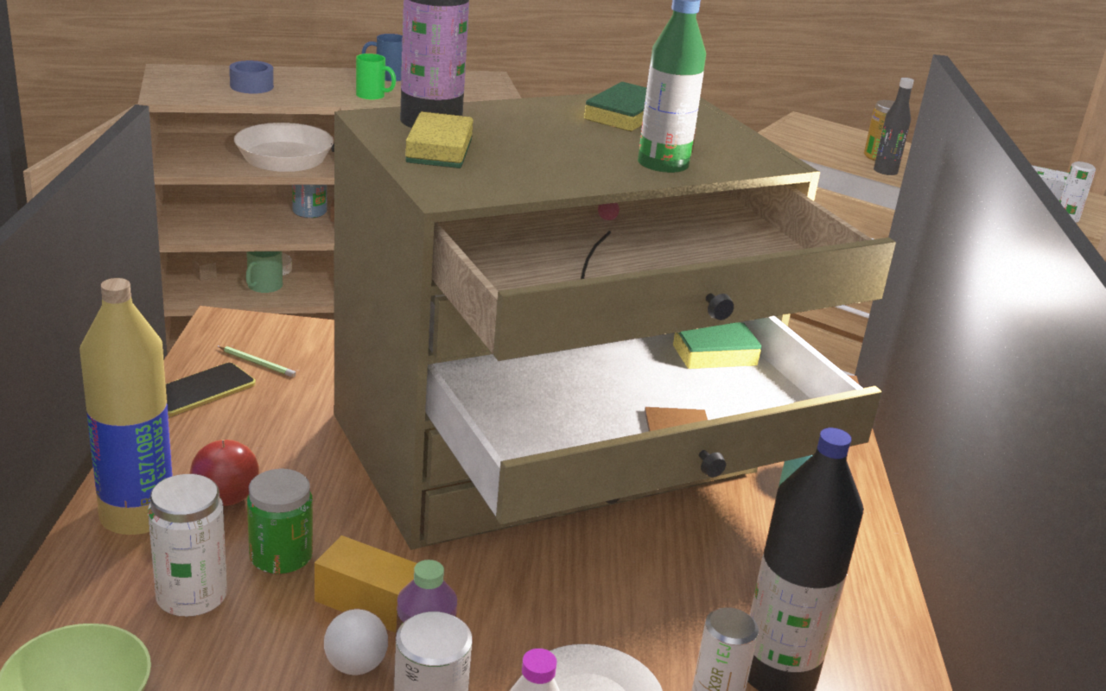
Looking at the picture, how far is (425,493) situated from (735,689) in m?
0.440

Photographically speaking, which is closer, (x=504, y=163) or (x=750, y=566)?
(x=504, y=163)

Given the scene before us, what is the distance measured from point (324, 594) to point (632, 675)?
35.4 cm

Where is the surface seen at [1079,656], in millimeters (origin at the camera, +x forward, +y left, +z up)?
(1060, -451, -267)

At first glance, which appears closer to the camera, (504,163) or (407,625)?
(407,625)

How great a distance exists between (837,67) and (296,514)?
138.05 inches

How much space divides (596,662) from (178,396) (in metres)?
0.734

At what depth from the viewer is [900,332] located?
68.02 inches

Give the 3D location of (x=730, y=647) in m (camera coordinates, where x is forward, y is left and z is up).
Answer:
(1.212, -0.174, -0.295)

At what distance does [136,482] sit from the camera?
1.436 meters

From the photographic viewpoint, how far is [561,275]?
4.477 feet

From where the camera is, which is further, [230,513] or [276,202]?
[276,202]

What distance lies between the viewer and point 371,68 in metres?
2.928

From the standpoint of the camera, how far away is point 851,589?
4.925 ft

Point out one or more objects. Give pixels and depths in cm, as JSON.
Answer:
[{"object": "jar", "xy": [187, 545], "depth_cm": 130.5}]

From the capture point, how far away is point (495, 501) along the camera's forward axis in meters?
1.261

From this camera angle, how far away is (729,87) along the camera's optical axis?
172.29 inches

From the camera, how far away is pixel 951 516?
1.430m
